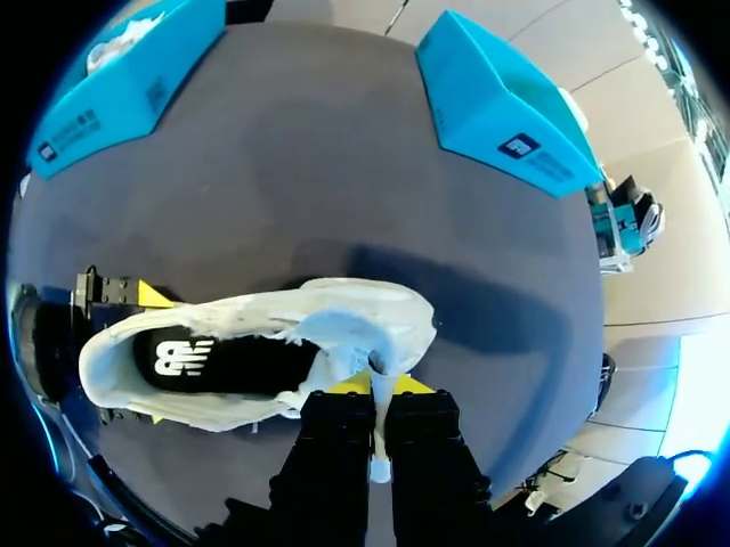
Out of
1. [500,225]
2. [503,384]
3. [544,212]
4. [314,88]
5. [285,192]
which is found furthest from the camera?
[544,212]

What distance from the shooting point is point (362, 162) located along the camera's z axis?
0.835ft

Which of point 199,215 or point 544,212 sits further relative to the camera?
point 544,212

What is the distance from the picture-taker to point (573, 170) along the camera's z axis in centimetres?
30.8

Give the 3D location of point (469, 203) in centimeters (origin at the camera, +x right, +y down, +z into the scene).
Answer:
(12.3, -10.8, 30.9)

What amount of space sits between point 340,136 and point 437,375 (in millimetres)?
307

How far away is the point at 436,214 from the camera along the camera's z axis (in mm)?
284

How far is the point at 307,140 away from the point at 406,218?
0.148 meters

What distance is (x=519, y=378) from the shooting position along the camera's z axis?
0.317 m

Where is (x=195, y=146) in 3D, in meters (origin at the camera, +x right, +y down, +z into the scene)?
(-0.212, -0.153, 0.180)

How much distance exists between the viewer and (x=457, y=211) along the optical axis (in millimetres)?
299

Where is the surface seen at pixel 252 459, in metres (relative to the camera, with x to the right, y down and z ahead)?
(-0.135, 0.188, 0.171)

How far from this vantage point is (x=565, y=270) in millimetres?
408

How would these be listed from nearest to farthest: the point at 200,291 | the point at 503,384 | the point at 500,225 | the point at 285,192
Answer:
the point at 200,291 < the point at 285,192 < the point at 503,384 < the point at 500,225

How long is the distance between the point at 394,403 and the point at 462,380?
221 mm

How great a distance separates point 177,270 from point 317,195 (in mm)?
165

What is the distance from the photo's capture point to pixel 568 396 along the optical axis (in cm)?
38.9

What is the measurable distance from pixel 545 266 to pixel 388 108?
381 millimetres

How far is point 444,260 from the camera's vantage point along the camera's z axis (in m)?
0.281

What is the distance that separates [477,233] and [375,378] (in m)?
0.269

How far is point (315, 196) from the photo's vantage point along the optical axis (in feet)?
0.754

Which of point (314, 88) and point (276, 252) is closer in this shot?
point (276, 252)

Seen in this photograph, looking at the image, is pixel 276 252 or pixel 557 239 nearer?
pixel 276 252
